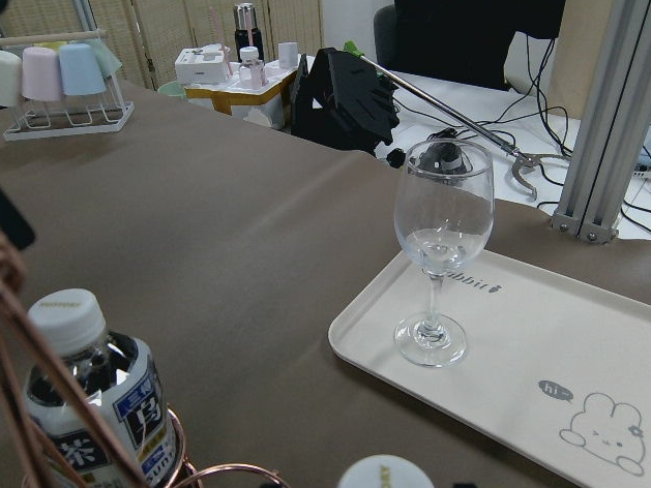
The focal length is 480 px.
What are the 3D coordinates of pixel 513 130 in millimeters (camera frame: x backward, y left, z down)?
(-1093, -431, -259)

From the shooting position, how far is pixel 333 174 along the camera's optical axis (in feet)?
2.480

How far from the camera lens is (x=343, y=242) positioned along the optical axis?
0.611m

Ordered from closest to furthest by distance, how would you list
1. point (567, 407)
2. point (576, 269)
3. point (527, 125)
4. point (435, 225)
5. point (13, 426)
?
point (13, 426)
point (435, 225)
point (567, 407)
point (576, 269)
point (527, 125)

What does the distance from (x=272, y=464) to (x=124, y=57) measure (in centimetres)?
168.7

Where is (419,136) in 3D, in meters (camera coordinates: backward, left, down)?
(-1.094, -0.215, -0.245)

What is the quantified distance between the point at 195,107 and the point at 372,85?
1.268ft

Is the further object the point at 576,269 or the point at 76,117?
the point at 76,117

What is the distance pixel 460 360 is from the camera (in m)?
0.448

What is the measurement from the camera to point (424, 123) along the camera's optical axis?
115.1 centimetres

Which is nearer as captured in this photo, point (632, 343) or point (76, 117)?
point (632, 343)

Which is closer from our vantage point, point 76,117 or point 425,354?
point 425,354

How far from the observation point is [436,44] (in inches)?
57.65

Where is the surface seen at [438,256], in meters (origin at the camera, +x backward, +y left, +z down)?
(-0.372, -0.088, 0.010)

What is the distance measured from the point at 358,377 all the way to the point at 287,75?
0.889 m

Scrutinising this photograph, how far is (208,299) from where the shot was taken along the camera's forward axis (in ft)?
1.779

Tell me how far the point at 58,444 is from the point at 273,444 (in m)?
0.191

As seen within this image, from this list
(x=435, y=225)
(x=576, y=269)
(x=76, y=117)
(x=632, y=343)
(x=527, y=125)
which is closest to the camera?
(x=435, y=225)

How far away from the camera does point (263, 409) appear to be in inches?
16.60

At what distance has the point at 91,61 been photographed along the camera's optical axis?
0.902 meters

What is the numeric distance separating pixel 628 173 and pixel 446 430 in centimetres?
34.8

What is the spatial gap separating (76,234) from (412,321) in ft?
1.573

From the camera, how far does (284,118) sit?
1161mm
